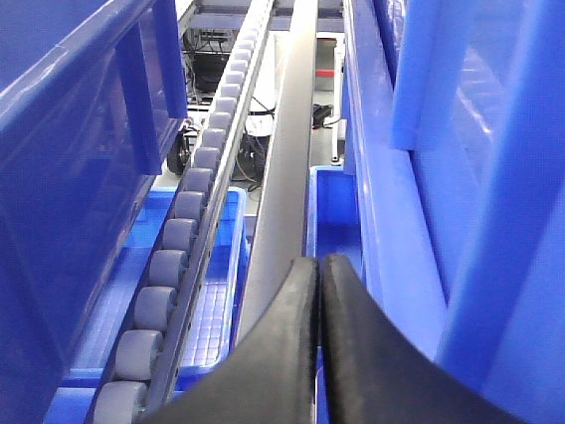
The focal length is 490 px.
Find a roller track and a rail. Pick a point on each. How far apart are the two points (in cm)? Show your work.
Roller track: at (190, 216), depth ≈ 43.6 cm
Rail: at (288, 145), depth ≈ 51.4 cm
Gap in the image plane ≈ 10.6 cm
Depth gap = 51.4 - 43.6 = 7.8 cm
Distance = √(gap in the image plane² + depth gap²) = √(10.6² + 7.8²) = 13.2 cm
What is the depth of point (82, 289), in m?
0.296
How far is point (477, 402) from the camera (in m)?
0.062
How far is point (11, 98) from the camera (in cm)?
21.0
